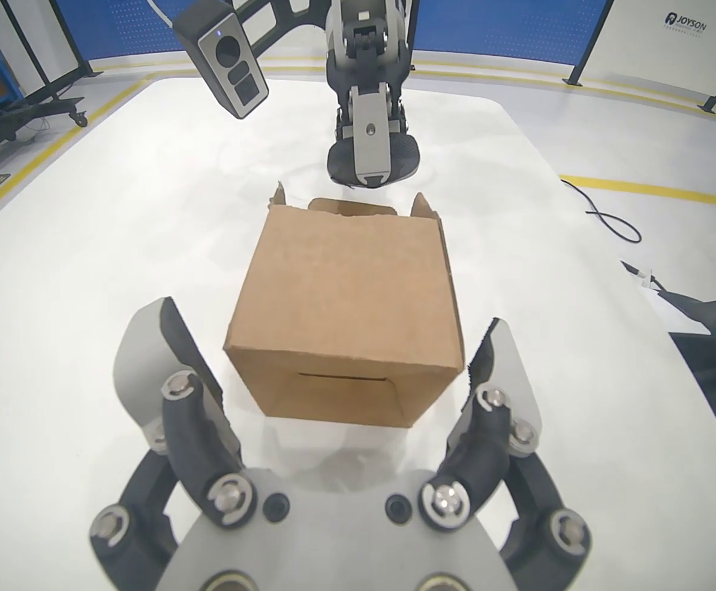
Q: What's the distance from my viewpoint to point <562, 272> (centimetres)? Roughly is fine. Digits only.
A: 25
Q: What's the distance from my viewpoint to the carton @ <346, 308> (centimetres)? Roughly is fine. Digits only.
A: 10
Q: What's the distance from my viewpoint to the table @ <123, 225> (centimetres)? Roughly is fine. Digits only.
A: 24
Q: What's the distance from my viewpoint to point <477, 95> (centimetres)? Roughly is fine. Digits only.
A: 219
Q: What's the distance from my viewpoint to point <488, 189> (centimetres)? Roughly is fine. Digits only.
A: 32
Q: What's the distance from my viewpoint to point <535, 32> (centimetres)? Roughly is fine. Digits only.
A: 233
